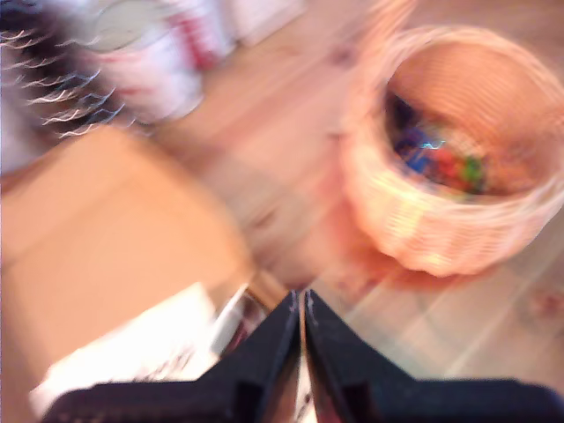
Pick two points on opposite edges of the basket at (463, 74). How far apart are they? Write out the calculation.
Physical span ≈ 23.5 cm
Opposite edges: (427, 270), (485, 29)
Span in pixels = √((485 - 427)² + (270 - 29)²) = 248 px
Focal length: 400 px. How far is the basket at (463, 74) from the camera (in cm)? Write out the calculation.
Distance from the camera = focal length × physical span / span in pixels = 400 × 23.5 / 248 = 37.9 cm
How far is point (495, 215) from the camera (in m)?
0.291
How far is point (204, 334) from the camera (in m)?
0.299
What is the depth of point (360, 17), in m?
0.601
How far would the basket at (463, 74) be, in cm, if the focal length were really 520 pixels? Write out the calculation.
Distance from the camera = focal length × physical span / span in pixels = 520 × 23.5 / 248 = 49.3 cm
